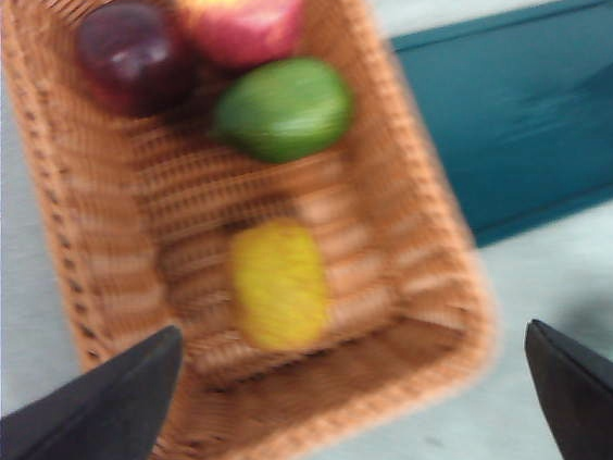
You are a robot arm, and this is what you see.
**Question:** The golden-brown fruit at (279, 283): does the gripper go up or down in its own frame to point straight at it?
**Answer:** down

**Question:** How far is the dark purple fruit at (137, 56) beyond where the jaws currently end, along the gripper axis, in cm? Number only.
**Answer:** 16.5

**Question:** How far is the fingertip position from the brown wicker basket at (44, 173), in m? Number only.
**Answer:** 0.201

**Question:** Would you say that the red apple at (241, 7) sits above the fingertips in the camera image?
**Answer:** yes

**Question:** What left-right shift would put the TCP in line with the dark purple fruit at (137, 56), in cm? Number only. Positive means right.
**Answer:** -11.4

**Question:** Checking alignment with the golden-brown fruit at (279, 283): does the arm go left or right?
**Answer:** left

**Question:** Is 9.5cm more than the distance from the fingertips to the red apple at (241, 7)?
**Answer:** no

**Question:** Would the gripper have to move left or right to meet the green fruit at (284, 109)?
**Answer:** left

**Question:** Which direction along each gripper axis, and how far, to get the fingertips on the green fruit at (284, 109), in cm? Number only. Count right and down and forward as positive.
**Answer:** [-4.0, -3.2, 17.0]

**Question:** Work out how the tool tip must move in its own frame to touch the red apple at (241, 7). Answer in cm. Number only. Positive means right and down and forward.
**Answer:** [-6.2, -8.4, 18.1]

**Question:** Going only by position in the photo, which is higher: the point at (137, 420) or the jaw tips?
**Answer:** the jaw tips

